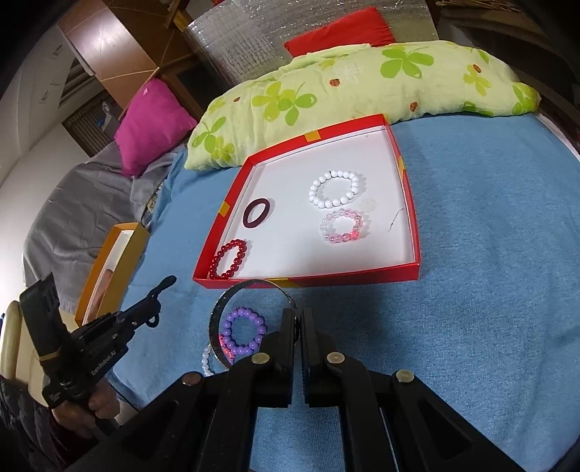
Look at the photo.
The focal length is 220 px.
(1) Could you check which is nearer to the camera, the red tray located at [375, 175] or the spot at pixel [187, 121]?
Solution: Measured from the camera, the closer of the red tray located at [375, 175] and the spot at pixel [187, 121] is the red tray located at [375, 175].
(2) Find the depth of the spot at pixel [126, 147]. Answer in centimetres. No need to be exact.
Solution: The depth of the spot at pixel [126, 147] is 65 centimetres.
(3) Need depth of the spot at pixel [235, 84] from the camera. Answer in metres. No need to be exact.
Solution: Relative to the camera, the spot at pixel [235, 84] sits at a depth of 0.81 metres.
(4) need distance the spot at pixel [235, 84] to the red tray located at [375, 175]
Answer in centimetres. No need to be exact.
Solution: A string stretched from the spot at pixel [235, 84] to the red tray located at [375, 175] would measure 99 centimetres.
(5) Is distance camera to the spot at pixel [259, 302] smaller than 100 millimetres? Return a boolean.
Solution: False
